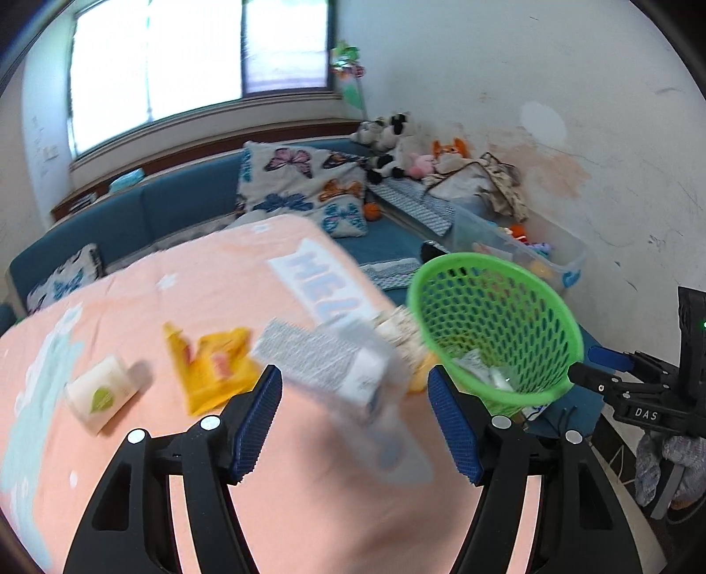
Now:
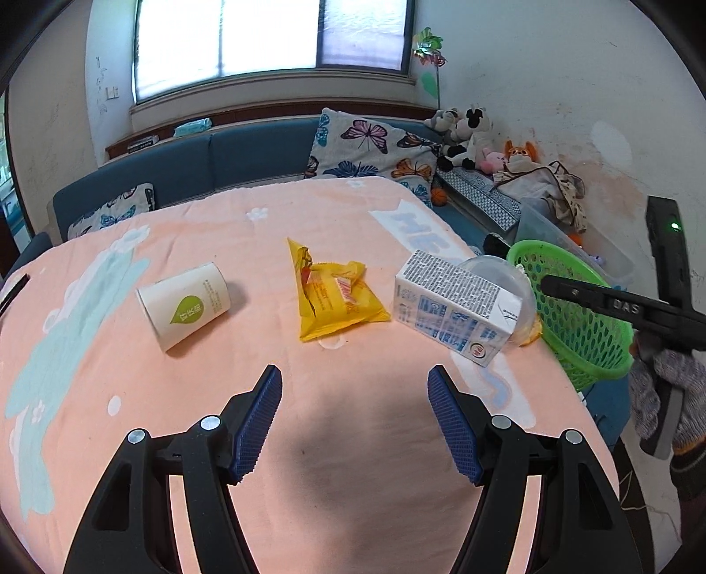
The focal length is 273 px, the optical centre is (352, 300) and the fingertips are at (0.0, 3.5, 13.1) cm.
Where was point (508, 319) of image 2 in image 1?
[364, 388]
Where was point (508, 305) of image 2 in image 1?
[368, 370]
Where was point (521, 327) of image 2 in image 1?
[404, 379]
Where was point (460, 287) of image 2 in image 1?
[313, 356]
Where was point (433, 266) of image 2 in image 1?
[286, 337]
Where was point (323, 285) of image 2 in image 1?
[203, 363]
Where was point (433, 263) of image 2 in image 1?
[286, 332]
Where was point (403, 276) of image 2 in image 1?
[256, 352]
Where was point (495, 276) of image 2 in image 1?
[359, 335]
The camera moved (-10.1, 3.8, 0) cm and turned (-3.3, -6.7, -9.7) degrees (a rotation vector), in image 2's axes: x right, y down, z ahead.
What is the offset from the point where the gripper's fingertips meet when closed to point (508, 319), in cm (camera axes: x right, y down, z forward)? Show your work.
In image 1: (364, 388)
Lens distortion: too large to triangulate
Estimated depth ~ 18.4 cm
Right of the camera ~ 11.9 cm
Down from the camera ~ 1.5 cm
Offset = (right, down, depth) - fingertips = (11.9, 1.5, 18.4) - (0.0, 3.5, 13.1) = (11.9, -2.0, 5.3) cm
Between the fingers? no
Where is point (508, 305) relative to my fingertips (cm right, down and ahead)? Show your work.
In image 1: (368, 370)
Lens distortion: too large to triangulate
Estimated depth ~ 19.2 cm
Right of the camera ~ 12.5 cm
Down from the camera ~ 0.4 cm
Offset = (right, down, depth) - fingertips = (12.5, 0.4, 19.2) - (0.0, 3.5, 13.1) = (12.5, -3.1, 6.1) cm
Between the fingers? no
